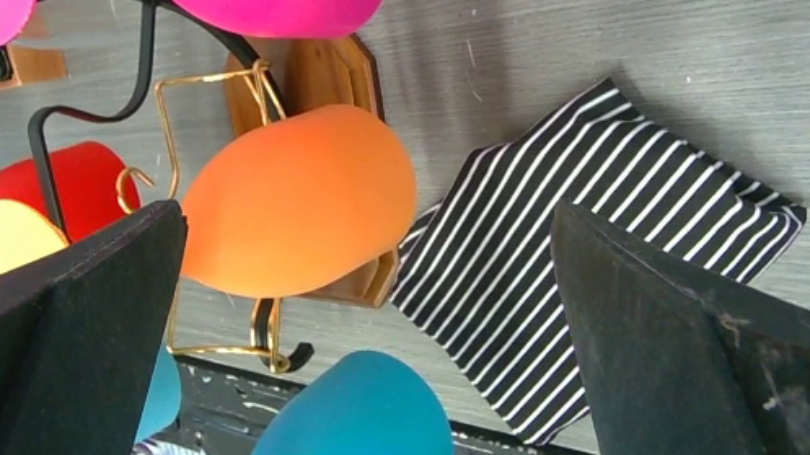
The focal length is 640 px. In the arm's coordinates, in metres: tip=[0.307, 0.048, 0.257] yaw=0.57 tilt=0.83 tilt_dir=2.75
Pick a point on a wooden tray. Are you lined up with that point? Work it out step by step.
Wooden tray: at (315, 72)
Where the gripper would land if it went straight down: (596, 91)
Error right in the picture ≈ -0.194 m
Error up in the picture ≈ -0.004 m
Picture right, in the arm's axes = (cos(yaw), sin(yaw)) = (cos(0.57), sin(0.57)) = (0.842, 0.540)
Picture up, in the arm's axes = (-sin(yaw), cos(yaw)) = (-0.540, 0.842)
Move = error right × picture right + error up × picture up = -0.194 × (0.842, 0.540) + (-0.004) × (-0.540, 0.842) = (-0.161, -0.108) m
Target = tip + move = (0.307, 0.048) + (-0.161, -0.108) = (0.146, -0.060) m
Distance to move = √((-0.161)² + (-0.108)²) = 0.194 m
Lined up (within 0.02 m)? 0.194 ≥ 0.02, so no
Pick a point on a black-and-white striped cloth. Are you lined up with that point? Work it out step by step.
Black-and-white striped cloth: at (475, 286)
Where the gripper would land if it went straight down: (596, 91)
Error right in the picture ≈ -0.064 m
Error up in the picture ≈ -0.128 m
Picture right, in the arm's axes = (cos(yaw), sin(yaw)) = (cos(0.57), sin(0.57)) = (0.842, 0.540)
Picture up, in the arm's axes = (-sin(yaw), cos(yaw)) = (-0.540, 0.842)
Move = error right × picture right + error up × picture up = -0.064 × (0.842, 0.540) + (-0.128) × (-0.540, 0.842) = (0.015, -0.142) m
Target = tip + move = (0.307, 0.048) + (0.015, -0.142) = (0.322, -0.094) m
Distance to move = √(0.015² + (-0.142)²) = 0.143 m
Lined up (within 0.02 m)? 0.143 ≥ 0.02, so no
